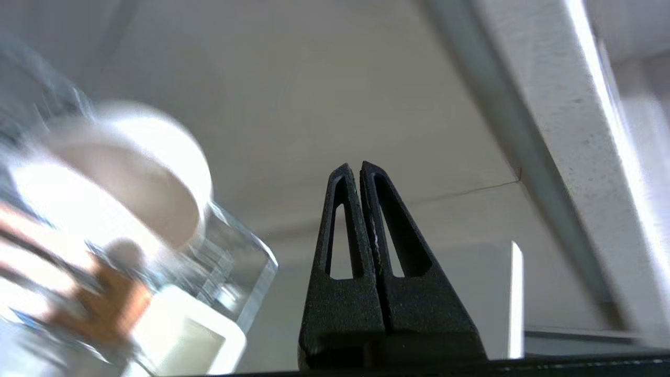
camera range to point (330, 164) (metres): 0.36
